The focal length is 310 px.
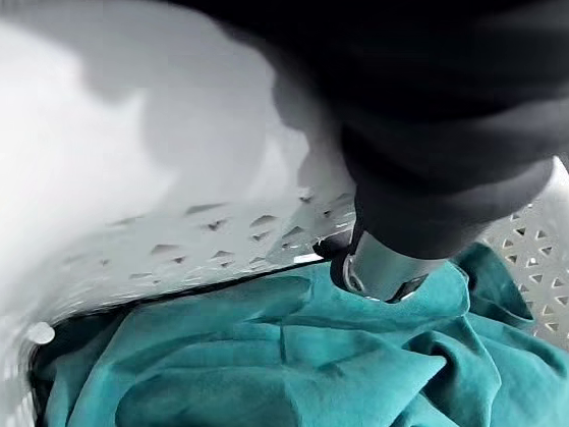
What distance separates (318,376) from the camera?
116mm

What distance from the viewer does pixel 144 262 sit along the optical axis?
0.085 meters

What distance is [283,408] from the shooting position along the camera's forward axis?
10.7 centimetres

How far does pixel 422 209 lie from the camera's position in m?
0.063

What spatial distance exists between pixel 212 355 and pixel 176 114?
0.102 meters

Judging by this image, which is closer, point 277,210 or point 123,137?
point 123,137

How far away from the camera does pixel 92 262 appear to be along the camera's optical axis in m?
0.074

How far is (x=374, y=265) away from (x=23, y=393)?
12.4cm

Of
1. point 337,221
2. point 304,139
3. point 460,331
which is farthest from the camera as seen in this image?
point 460,331

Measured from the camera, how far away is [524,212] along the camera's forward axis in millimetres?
183

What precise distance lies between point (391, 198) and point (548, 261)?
0.607 ft

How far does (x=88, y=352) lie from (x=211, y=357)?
0.050 metres

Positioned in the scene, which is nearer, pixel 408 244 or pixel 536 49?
pixel 536 49

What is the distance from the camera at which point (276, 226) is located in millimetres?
83

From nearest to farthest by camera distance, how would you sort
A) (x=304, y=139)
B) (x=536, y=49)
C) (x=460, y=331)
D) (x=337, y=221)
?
(x=536, y=49), (x=304, y=139), (x=337, y=221), (x=460, y=331)

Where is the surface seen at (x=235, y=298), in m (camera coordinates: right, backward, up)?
(-0.021, -0.134, -0.036)

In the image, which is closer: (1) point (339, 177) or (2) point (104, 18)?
(2) point (104, 18)

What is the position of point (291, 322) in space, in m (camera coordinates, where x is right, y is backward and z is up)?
(0.003, -0.138, -0.049)

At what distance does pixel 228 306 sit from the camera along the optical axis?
0.133m

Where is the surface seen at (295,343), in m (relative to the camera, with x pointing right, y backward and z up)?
(0.005, -0.126, -0.053)

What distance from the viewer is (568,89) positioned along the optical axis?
43 millimetres

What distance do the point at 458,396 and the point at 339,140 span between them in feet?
0.426

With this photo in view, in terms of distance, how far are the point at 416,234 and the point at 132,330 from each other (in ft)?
0.379
